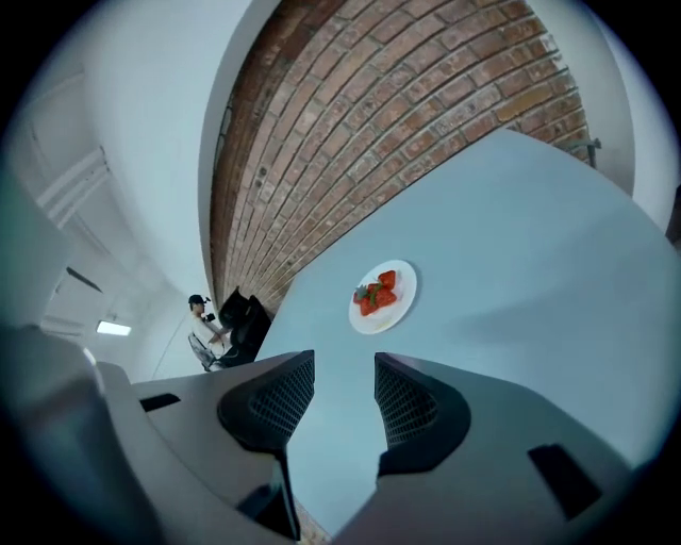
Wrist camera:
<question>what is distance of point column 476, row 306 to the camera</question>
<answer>16.1 centimetres</answer>
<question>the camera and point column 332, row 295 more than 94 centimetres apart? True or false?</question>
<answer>false</answer>
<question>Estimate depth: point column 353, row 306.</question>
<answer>33.4 centimetres</answer>
